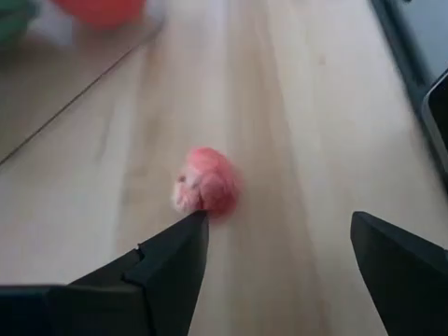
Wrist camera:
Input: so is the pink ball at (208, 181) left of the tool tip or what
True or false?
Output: true
